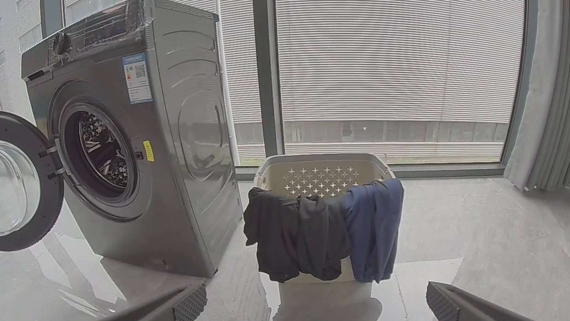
**Question:** For my lab report, what is the width of the black garment located at (298, 236)? No need to be exact.
**Answer:** 27 cm

**Question:** For my lab report, what is the width of the blue cloth? No need to be exact.
**Answer:** 12 cm

**Question:** hey which is further back, the blue cloth or the basket
**Answer:** the basket

**Question:** what depth is the black garment located at (298, 236) at
No need to be exact.
**Answer:** 56 cm

